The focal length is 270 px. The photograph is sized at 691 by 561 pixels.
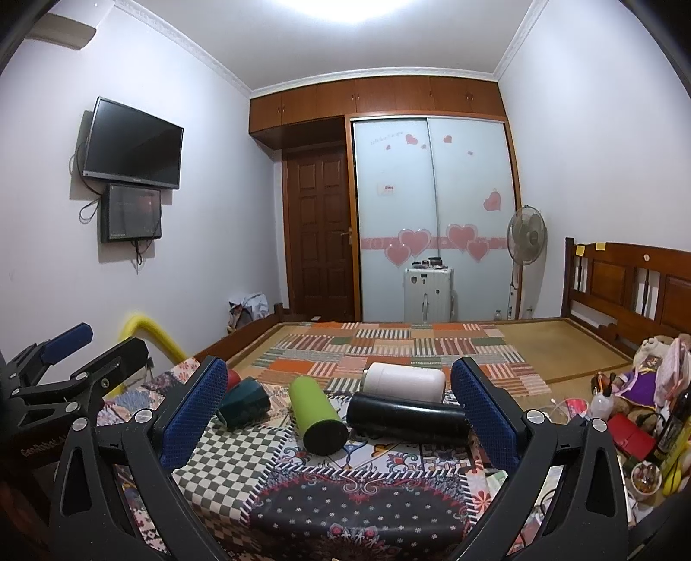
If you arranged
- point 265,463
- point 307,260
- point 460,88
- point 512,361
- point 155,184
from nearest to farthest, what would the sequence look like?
1. point 265,463
2. point 512,361
3. point 155,184
4. point 460,88
5. point 307,260

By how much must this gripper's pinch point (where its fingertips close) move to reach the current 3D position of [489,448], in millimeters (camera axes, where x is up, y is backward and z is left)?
(-18, 63, -50)

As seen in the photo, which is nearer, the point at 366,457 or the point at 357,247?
the point at 366,457

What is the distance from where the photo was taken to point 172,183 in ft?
4.241

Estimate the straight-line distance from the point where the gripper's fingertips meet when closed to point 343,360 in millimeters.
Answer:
969

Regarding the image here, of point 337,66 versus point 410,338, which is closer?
point 410,338

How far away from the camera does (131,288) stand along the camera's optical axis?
3.625ft

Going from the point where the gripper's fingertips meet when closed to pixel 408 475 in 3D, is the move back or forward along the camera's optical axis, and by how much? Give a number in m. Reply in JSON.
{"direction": "forward", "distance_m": 0.140}

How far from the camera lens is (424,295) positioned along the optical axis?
185.8 centimetres

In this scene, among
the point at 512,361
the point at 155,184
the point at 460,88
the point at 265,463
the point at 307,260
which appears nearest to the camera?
the point at 265,463

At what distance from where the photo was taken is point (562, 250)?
4.273ft

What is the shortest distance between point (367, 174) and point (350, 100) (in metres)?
0.756

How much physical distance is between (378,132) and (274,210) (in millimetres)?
1497

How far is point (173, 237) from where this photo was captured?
4.707 ft

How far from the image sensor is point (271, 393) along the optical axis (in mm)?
508

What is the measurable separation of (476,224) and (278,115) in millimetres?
2105

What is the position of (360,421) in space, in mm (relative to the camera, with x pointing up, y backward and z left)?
(-198, -356, -34)

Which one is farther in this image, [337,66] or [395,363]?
[337,66]

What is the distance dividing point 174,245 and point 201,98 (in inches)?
46.74

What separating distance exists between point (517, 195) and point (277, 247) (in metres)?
2.601

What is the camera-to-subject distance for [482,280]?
6.824 feet

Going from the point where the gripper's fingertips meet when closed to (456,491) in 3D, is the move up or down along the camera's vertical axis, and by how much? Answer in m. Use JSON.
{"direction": "down", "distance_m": 0.208}

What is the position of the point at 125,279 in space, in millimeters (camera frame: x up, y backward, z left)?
(37, -1068, 1104)

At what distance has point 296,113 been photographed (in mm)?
2141

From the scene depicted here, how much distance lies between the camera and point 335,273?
298.8cm

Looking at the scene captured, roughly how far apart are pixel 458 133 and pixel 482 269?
1233mm

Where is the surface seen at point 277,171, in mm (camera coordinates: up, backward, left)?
(1365, -2903, 707)
